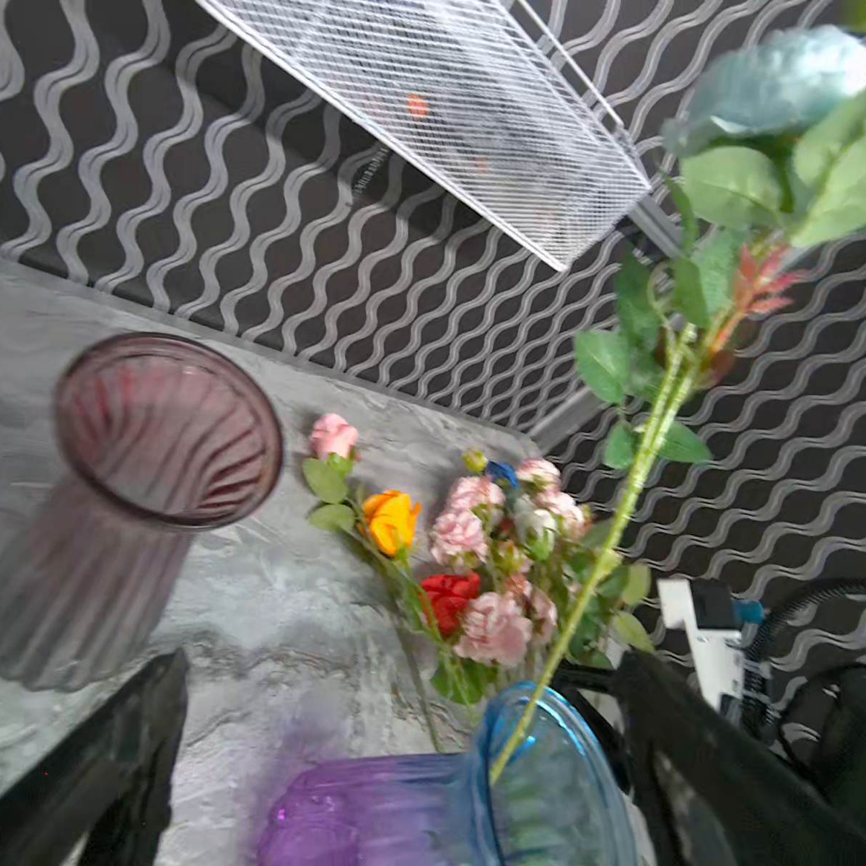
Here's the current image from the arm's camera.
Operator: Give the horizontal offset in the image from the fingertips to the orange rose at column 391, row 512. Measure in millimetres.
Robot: Close to 18 mm left.
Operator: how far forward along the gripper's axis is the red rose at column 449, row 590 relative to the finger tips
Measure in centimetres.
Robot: Around 32.0 cm to go.
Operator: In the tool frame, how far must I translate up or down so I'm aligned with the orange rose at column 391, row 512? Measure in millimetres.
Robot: It's 240 mm down in the gripper's frame.
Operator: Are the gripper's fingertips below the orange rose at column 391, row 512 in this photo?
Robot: Yes.
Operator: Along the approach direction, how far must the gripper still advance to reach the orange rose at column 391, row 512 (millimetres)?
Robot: I'd say 357 mm.
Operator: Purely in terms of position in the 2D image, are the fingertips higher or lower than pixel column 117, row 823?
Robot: The fingertips are higher in the 2D image.
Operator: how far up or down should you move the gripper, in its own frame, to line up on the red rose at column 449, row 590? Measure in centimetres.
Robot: It's 30.9 cm down in the gripper's frame.
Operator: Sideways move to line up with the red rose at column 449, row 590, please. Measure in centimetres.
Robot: 4.4 cm right or so.
